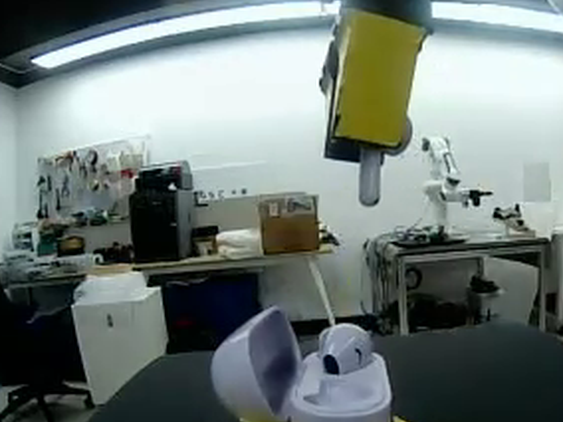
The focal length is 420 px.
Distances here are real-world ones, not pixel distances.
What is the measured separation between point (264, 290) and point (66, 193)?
6.368 ft

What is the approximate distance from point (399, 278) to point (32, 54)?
354.9cm

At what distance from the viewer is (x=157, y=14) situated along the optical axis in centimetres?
293.0

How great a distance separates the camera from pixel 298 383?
0.10m

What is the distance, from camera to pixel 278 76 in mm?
3165

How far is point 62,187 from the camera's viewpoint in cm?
333.6

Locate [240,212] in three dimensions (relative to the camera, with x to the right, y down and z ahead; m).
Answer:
(-0.292, 0.011, 3.001)

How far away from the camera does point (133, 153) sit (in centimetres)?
324.5

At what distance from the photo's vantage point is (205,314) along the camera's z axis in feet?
8.97

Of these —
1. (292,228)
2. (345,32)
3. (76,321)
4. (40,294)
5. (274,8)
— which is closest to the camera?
(345,32)

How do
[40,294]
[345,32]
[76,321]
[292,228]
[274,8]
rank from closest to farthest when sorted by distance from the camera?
[345,32]
[76,321]
[292,228]
[274,8]
[40,294]

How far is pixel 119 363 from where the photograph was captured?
2064mm

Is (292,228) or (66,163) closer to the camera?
(292,228)

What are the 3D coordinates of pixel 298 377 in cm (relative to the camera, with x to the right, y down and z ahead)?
(0.4, 4.3, 10.4)

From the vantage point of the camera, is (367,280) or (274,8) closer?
(274,8)

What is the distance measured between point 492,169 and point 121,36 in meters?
3.03

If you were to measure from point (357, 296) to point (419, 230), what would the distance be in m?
0.76

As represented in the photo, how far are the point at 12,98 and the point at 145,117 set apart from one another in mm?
1620

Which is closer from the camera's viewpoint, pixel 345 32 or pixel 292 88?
pixel 345 32

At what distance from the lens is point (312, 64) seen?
10.312 ft

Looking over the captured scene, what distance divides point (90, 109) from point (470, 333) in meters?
3.56

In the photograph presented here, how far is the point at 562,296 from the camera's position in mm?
2460

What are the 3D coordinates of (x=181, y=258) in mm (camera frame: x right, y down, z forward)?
(-670, 301, 2722)
